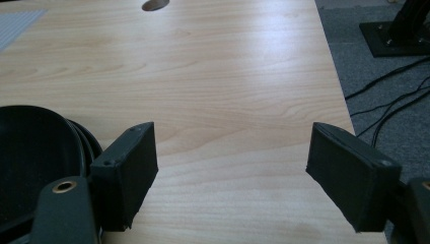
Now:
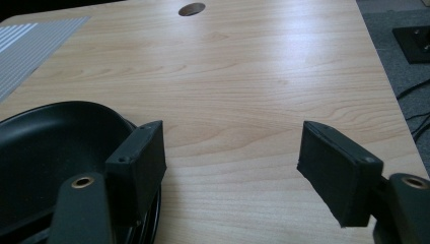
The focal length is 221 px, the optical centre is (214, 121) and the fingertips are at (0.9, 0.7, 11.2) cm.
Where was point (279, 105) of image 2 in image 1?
[236, 104]
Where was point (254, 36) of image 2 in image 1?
[216, 33]
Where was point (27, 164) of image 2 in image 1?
out of view
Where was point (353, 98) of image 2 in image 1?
[306, 95]
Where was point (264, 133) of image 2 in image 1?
[219, 133]
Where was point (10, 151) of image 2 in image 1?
out of view
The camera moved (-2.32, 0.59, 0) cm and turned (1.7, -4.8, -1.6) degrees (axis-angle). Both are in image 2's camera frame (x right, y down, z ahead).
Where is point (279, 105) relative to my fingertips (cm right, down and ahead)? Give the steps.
Same point in image 1: (236, 104)
Lens distortion: small
With the camera's turn undone = (236, 104) rotated by (-1.7, 4.8, 1.6) degrees = (255, 111)
Parallax in x = 255 - 279 = -24 px
Pixels from centre = 255 - 214 = 41 px
Depth = (focal length * move right - pixels from centre * move ahead) / parallax = (221 * (-2.32) - 41 * 0) / (-24) = (-512.72 - 0) / (-24) = -512.72 / (-24) = 21.4 cm
Right of the camera = (x - centre x) * depth / focal length = (279 - 214) * 21.4 / 221 = 6.3 cm
Down from the camera = (y - centre y) * depth / focal length = (105 - 121) * 21.4 / 221 = -1.5 cm
From the fingertips = (right, down, depth) - fingertips = (6.3, -1.5, 21.4) - (0.9, 0.7, 11.2) = (5.4, -2.2, 10.2) cm
Would closing now pinch that exact spot? no
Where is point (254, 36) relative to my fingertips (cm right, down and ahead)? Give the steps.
Same point in image 1: (216, 33)
Lens distortion: small
With the camera's turn undone = (216, 33) rotated by (-1.7, 4.8, 1.6) degrees = (237, 40)
Parallax in x = 237 - 254 = -17 px
Pixels from centre = 237 - 214 = 23 px
Depth = (focal length * move right - pixels from centre * move ahead) / parallax = (221 * (-2.32) - 23 * 0) / (-17) = (-512.72 - 0) / (-17) = -512.72 / (-17) = 30.2 cm
Right of the camera = (x - centre x) * depth / focal length = (254 - 214) * 30.2 / 221 = 5.5 cm
Down from the camera = (y - centre y) * depth / focal length = (36 - 121) * 30.2 / 221 = -11.6 cm
From the fingertips = (right, down, depth) - fingertips = (5.5, -11.6, 30.2) - (0.9, 0.7, 11.2) = (4.6, -12.3, 19.0) cm
Would closing now pinch that exact spot? no
